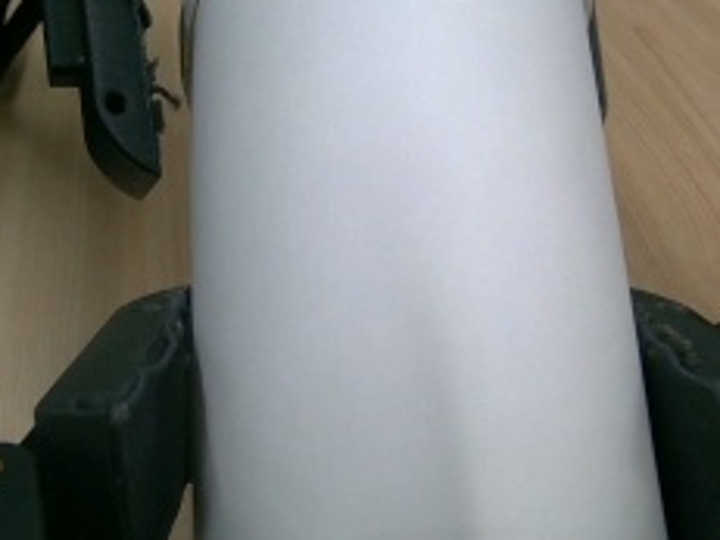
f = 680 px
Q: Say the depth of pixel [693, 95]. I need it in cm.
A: Approx. 33.5 cm.
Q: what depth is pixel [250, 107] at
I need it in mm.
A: Approx. 83 mm.
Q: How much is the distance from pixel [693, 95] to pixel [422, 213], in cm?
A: Approx. 31.4 cm.
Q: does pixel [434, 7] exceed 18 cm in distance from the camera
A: No.
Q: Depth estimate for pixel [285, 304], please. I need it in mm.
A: Approx. 73 mm.
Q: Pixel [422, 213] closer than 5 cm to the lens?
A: No.
